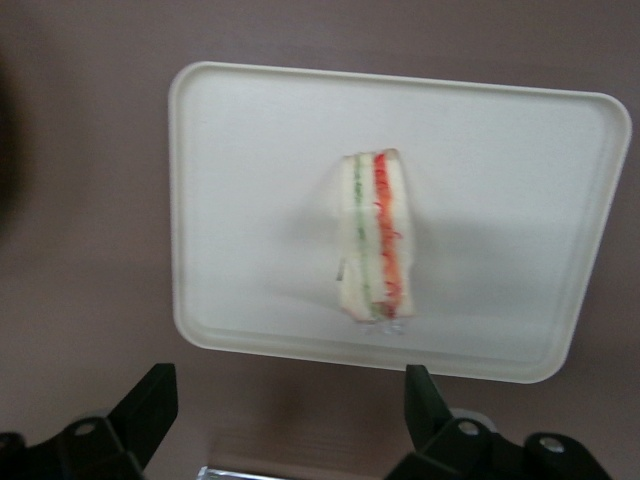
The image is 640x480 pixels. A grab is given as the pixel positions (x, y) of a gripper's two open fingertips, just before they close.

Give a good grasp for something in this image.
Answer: [[328, 238], [421, 236]]

